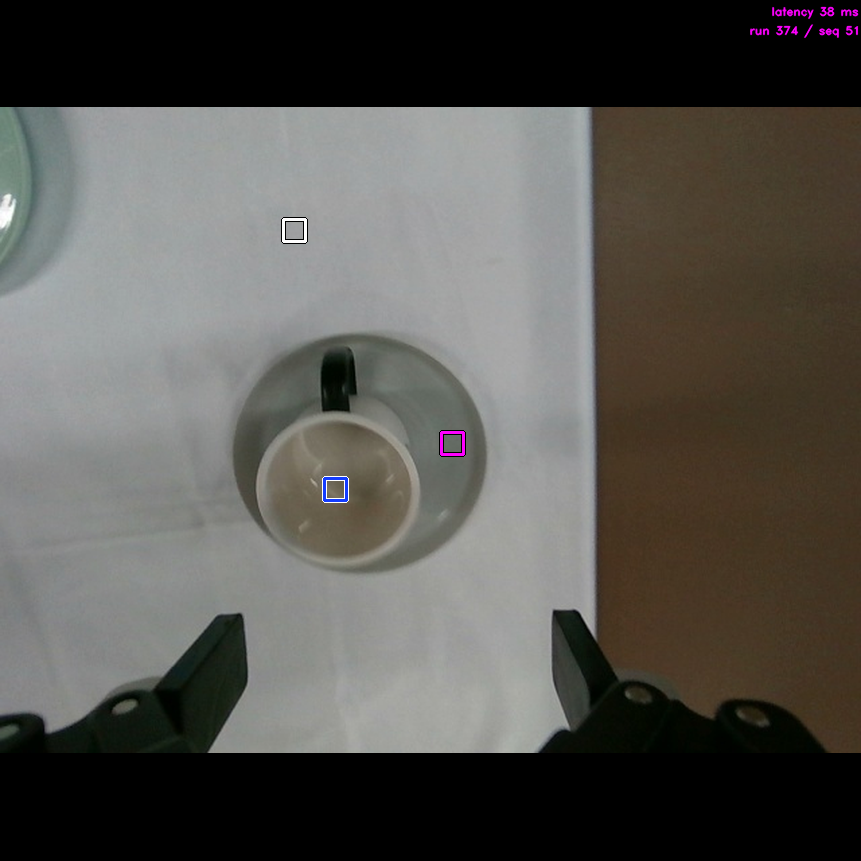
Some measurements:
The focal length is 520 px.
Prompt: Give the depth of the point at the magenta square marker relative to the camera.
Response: roughly 382mm

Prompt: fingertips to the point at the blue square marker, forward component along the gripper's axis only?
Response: roughly 222mm

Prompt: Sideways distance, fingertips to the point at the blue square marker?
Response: left by 60mm

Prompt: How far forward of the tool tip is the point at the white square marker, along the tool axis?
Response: roughly 196mm

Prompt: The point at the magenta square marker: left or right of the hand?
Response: right

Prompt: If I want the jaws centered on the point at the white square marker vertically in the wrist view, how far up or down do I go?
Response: up by 170mm

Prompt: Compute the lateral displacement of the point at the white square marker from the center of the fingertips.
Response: left by 78mm

